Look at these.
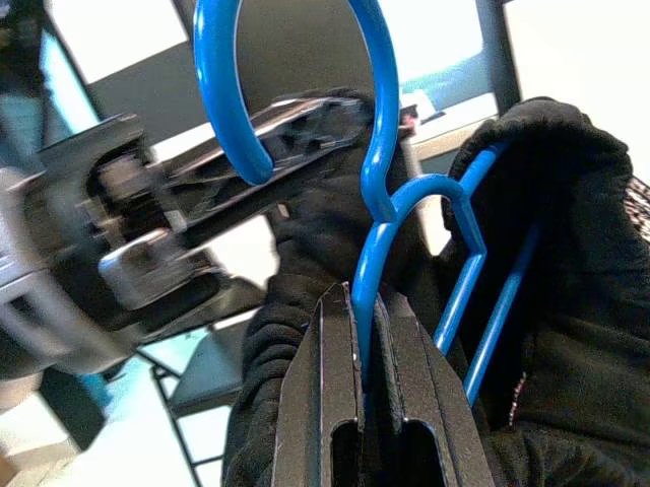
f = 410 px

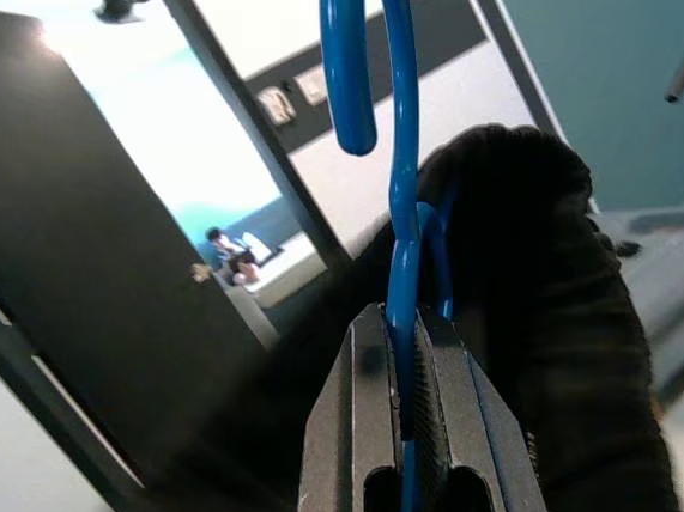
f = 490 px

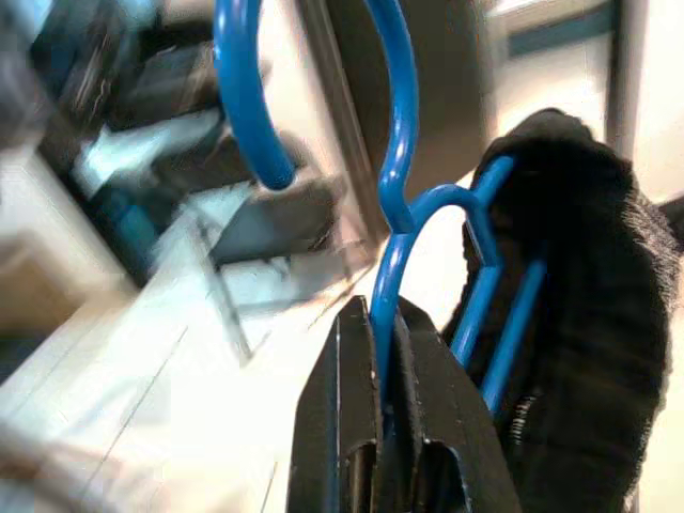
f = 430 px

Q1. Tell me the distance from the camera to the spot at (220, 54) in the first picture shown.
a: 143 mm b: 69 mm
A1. b

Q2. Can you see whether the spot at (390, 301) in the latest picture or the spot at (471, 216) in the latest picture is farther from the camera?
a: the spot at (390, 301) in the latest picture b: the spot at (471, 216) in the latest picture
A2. b

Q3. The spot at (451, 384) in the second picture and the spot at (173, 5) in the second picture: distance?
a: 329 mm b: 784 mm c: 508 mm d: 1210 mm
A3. d

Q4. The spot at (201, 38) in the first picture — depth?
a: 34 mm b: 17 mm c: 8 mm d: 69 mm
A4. d

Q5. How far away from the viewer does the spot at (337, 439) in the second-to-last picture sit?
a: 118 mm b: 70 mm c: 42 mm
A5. b

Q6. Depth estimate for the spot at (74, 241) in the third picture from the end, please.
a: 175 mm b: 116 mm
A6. b

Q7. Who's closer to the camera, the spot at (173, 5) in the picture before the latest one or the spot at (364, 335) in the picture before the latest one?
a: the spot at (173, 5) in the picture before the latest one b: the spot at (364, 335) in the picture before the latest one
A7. b

